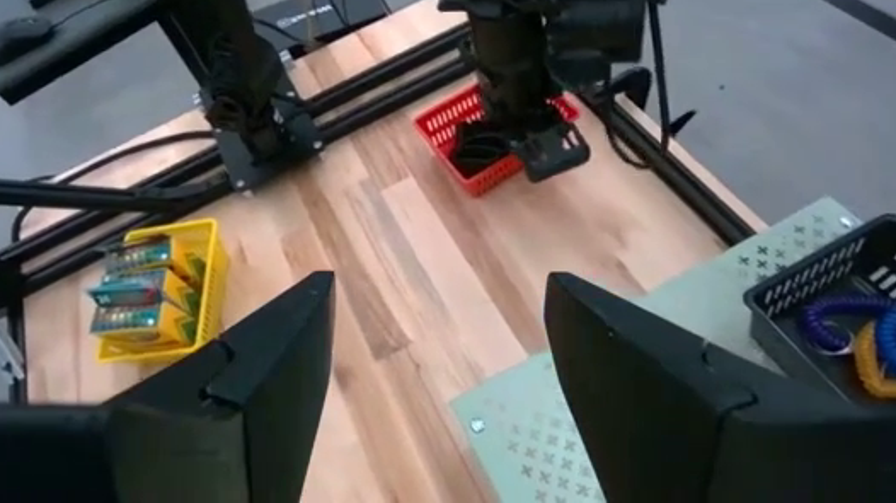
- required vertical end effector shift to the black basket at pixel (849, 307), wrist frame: Down: 0.132 m
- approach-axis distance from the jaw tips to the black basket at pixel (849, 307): 0.209 m
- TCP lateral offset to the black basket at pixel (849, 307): Right: 0.283 m
